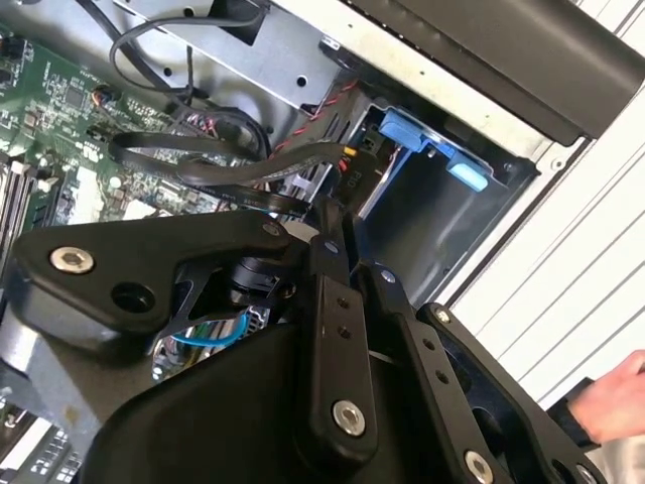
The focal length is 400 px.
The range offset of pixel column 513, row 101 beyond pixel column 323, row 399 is 2.7 inches.
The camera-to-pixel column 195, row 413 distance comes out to 2.5 inches.
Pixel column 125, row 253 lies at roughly 3.1 inches from the camera.
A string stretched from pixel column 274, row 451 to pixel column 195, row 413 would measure 0.6 inches.
